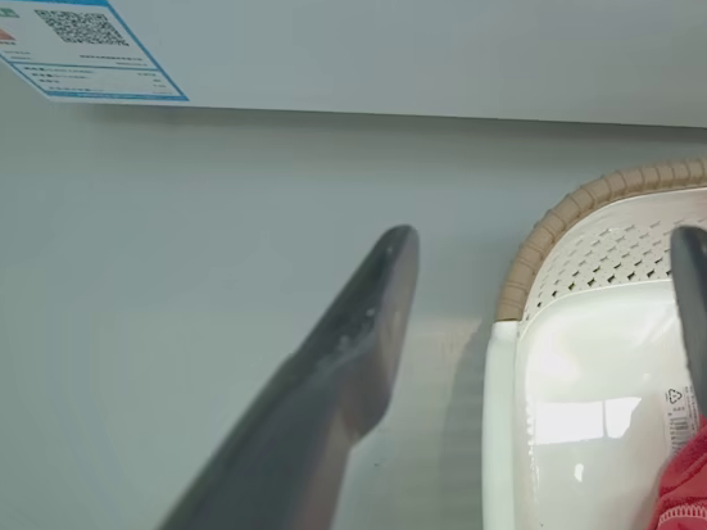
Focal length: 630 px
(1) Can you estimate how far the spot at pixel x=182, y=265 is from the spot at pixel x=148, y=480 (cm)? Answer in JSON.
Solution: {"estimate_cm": 10.7}
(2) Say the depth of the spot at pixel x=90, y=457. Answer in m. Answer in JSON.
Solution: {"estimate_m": 0.346}
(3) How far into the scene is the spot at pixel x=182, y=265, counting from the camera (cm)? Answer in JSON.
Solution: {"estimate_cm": 37.0}
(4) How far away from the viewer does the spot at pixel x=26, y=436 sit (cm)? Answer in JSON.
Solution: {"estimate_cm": 35.2}
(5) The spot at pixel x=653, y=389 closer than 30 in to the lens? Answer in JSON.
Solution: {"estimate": true}
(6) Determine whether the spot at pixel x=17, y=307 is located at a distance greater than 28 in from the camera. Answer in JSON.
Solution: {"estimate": false}
